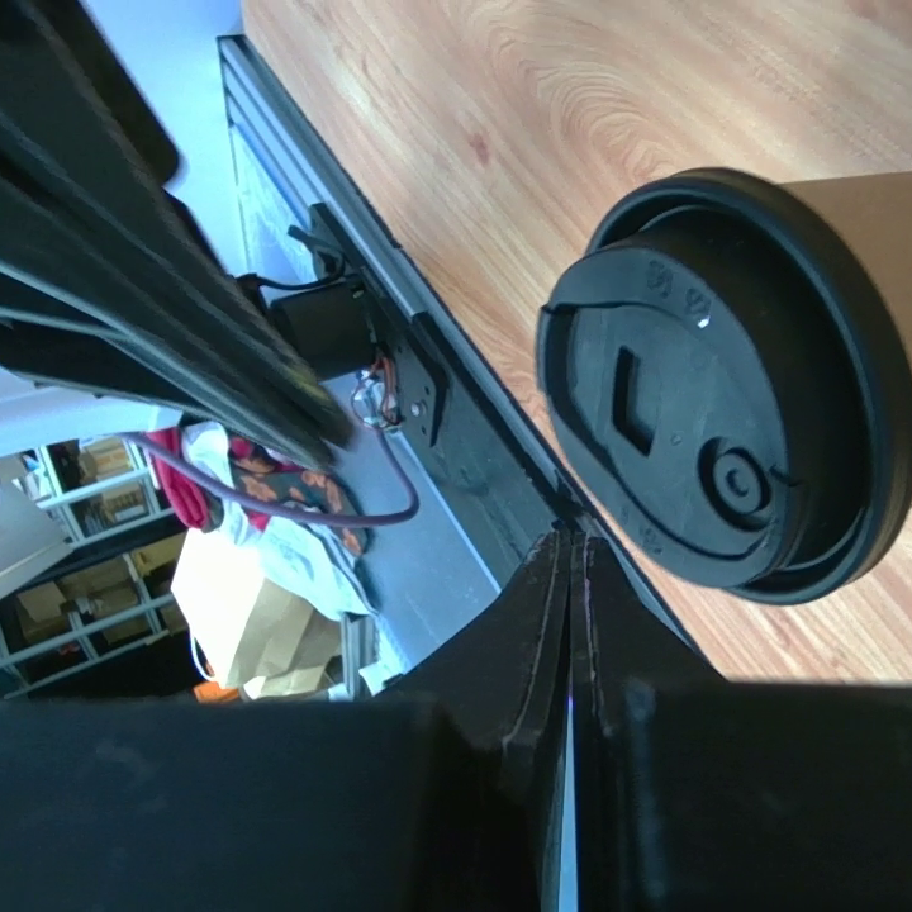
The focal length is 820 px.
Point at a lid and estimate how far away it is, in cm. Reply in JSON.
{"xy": [725, 378], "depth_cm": 13.6}
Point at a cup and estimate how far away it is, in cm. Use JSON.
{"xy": [803, 333], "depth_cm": 12.9}
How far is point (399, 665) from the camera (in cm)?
90.6
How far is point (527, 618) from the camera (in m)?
0.100
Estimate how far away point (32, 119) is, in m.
0.120
